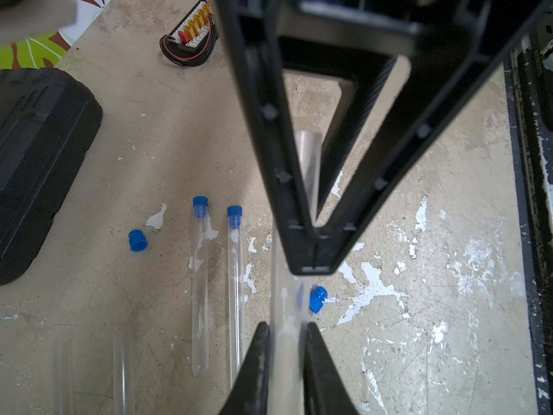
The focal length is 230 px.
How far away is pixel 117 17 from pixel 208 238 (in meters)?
0.486

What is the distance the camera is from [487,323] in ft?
0.645

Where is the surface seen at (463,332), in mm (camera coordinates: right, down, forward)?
(163, 102, 197)

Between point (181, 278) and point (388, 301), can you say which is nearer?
point (388, 301)

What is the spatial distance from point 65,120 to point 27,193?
0.093 metres

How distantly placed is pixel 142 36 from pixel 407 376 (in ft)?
1.946

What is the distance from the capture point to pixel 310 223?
64 mm

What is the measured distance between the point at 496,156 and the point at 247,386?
1.101ft

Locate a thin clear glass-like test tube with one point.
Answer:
(284, 305)

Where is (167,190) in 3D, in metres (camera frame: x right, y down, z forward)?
(-0.133, -0.020, 0.292)

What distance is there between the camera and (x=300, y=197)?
6.0cm

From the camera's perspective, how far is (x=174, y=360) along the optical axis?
0.220 meters

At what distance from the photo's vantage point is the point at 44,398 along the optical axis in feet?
0.735

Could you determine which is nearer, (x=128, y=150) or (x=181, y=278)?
(x=181, y=278)

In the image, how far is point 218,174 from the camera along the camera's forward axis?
291 mm

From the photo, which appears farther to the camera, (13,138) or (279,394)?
(13,138)

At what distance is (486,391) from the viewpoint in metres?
0.180

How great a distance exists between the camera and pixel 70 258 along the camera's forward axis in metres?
0.275
